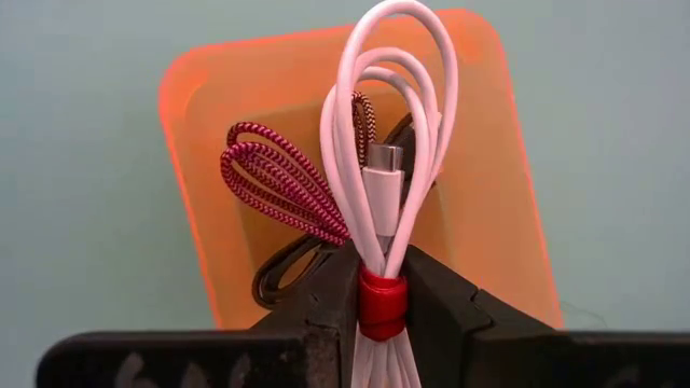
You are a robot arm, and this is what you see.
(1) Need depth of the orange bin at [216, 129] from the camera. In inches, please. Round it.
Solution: 7
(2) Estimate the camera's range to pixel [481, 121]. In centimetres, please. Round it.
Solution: 21
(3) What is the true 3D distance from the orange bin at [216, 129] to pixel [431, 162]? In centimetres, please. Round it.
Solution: 12
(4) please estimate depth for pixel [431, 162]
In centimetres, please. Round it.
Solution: 10
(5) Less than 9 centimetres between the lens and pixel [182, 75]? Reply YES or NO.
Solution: NO
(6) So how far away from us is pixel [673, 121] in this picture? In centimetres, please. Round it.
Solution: 25
